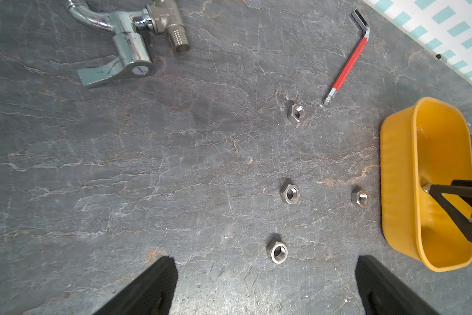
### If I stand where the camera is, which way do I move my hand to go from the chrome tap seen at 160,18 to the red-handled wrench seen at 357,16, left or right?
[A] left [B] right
B

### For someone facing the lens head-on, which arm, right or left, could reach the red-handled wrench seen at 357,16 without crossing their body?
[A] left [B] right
A

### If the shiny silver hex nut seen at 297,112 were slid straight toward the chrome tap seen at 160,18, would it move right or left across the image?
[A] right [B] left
B

